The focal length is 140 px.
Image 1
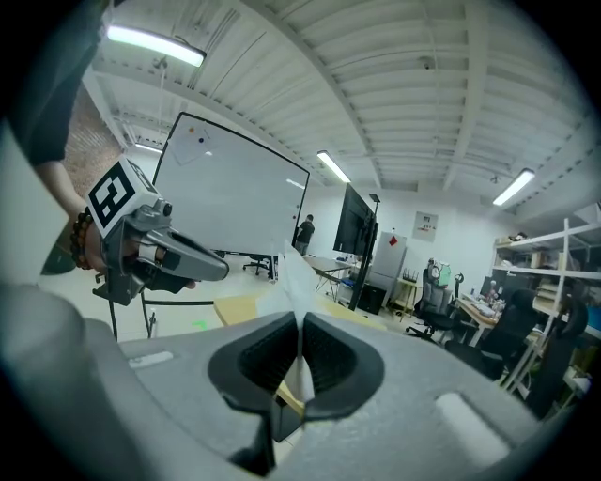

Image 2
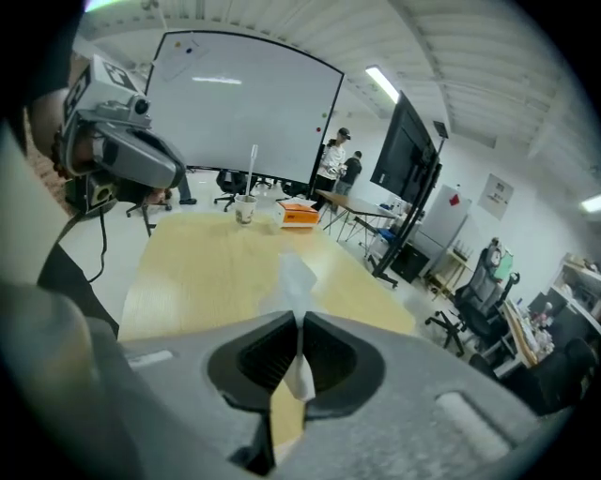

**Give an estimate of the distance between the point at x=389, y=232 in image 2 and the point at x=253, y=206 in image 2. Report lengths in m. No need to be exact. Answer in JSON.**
{"result_m": 1.4}

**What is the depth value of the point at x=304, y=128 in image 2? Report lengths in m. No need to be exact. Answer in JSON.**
{"result_m": 0.8}

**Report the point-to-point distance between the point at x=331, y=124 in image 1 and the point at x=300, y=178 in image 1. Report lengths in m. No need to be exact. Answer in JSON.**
{"result_m": 1.5}

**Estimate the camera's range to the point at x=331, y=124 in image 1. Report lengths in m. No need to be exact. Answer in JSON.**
{"result_m": 1.9}

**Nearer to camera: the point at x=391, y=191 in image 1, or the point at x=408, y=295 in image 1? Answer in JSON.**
{"result": "point at x=408, y=295 in image 1"}

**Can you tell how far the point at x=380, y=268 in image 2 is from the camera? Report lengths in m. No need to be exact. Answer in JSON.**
{"result_m": 1.4}

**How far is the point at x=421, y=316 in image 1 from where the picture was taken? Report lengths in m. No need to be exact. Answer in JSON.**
{"result_m": 1.4}

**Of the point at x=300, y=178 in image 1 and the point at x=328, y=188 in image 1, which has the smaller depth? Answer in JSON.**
{"result": "point at x=300, y=178 in image 1"}

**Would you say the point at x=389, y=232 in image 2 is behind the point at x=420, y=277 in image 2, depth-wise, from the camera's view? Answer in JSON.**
{"result": false}

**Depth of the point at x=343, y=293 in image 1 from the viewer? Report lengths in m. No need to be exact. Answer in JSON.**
{"result_m": 2.8}

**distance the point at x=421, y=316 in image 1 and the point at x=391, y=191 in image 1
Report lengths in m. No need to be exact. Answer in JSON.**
{"result_m": 2.8}

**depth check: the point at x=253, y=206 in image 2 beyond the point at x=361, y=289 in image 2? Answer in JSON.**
{"result": true}

